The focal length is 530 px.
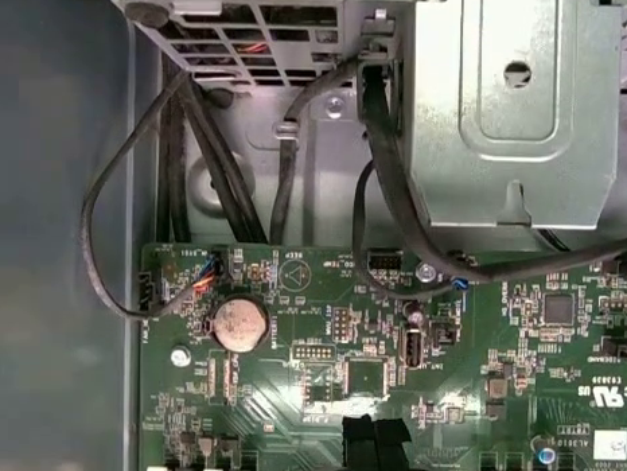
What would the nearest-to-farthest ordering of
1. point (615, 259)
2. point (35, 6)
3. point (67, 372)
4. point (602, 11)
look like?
point (602, 11)
point (35, 6)
point (67, 372)
point (615, 259)

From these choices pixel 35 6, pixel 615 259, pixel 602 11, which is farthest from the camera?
pixel 615 259

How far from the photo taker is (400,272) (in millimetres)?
205

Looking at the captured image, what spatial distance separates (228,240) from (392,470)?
5.15 inches

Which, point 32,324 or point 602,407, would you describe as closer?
point 32,324

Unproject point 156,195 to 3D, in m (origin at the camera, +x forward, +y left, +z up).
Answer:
(0.222, 0.064, 0.016)

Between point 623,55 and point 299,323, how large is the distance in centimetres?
14.4

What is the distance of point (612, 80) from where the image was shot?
11.9 centimetres

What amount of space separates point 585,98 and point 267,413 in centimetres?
15.8

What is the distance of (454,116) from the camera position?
4.78 inches

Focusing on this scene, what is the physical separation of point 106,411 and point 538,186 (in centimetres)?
16.1

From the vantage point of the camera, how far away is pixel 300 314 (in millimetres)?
208

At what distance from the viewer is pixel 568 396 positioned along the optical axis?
202 millimetres

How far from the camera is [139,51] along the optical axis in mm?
203

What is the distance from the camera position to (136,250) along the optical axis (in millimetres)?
208

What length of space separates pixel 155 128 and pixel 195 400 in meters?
0.110

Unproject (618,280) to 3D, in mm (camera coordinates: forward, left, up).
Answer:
(200, -118, -18)

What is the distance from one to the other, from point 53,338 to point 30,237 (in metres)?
0.031

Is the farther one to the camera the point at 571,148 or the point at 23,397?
the point at 23,397

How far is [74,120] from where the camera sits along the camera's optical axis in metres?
0.164

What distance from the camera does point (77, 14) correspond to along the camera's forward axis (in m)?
0.163

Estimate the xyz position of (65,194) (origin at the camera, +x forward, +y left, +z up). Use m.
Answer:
(0.160, 0.073, 0.012)
